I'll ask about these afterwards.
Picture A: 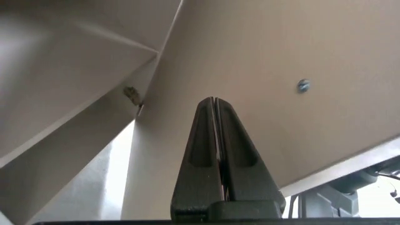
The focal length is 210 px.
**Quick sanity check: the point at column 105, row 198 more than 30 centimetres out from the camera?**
Yep

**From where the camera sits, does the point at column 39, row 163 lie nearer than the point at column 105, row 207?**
Yep

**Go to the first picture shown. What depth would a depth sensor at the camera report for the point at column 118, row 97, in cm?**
60.8

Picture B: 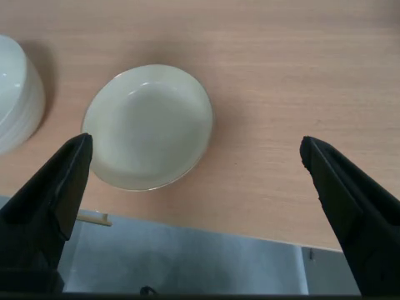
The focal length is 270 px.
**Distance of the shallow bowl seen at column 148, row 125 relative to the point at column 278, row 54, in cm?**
17.8

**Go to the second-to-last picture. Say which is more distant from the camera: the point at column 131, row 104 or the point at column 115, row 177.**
point at column 115, row 177

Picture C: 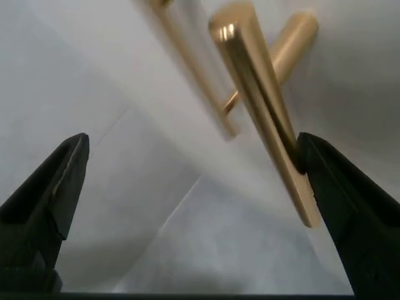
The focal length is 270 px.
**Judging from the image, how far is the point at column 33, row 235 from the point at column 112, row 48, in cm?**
31.5

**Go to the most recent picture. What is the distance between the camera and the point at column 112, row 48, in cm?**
33.6

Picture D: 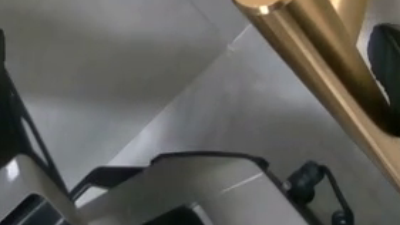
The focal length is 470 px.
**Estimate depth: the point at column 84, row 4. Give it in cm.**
69.2

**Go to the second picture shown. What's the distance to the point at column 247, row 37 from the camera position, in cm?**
35.0

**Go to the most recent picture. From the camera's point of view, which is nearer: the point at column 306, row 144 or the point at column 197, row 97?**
point at column 306, row 144

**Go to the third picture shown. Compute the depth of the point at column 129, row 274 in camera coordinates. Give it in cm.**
85.6

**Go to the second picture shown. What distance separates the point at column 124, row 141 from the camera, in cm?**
30.2

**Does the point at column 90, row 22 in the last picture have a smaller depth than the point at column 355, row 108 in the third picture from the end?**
Nope

